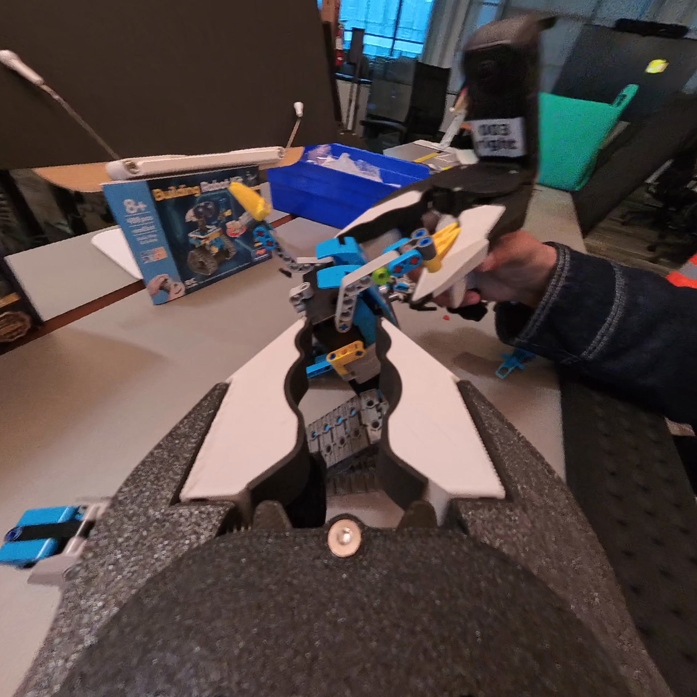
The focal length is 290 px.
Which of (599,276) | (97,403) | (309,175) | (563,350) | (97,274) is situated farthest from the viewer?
(309,175)

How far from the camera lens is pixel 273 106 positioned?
0.39m

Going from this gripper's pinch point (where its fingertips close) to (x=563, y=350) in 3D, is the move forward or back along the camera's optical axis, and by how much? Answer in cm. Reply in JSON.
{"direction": "forward", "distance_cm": 15.2}

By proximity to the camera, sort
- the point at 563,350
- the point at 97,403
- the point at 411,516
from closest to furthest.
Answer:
the point at 411,516
the point at 97,403
the point at 563,350

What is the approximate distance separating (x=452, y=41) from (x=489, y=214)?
710.7 cm

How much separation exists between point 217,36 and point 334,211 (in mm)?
278

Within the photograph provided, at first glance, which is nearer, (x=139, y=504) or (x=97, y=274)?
(x=139, y=504)

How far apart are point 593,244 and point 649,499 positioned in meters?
3.68

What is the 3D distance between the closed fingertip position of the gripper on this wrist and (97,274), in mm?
398

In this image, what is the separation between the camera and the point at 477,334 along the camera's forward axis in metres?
0.40

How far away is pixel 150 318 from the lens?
33.1 cm

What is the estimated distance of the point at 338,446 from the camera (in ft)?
0.62

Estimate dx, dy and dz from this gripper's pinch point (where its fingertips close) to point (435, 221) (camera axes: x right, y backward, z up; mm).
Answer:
(75, -98, 95)

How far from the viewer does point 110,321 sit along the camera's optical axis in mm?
321

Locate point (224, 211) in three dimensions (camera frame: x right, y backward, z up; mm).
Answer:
(-158, -373, 174)

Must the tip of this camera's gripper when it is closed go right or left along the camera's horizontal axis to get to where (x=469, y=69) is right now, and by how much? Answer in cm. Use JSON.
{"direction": "right", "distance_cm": 8.0}

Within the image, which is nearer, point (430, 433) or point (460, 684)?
point (460, 684)

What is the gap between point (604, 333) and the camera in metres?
0.28

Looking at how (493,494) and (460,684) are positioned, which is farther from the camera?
(493,494)

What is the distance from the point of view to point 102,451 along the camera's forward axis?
22.3cm

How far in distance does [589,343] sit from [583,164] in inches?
48.10

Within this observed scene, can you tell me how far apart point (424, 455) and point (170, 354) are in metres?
0.30

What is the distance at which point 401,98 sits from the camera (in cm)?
499.4

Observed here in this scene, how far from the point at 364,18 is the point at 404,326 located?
6.96m

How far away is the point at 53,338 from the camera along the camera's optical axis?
29.2cm

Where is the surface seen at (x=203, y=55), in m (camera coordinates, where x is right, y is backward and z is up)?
(-0.157, -0.318, 0.318)

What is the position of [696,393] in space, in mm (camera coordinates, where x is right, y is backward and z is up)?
(331, -278, -43)
